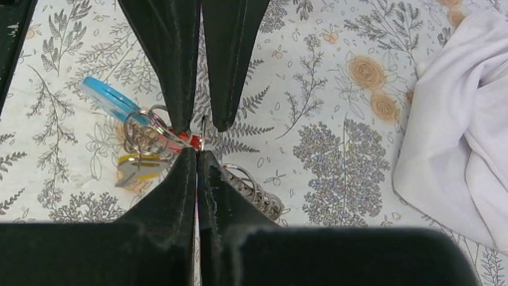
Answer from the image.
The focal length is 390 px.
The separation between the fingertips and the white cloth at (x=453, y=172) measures 31 centimeters.
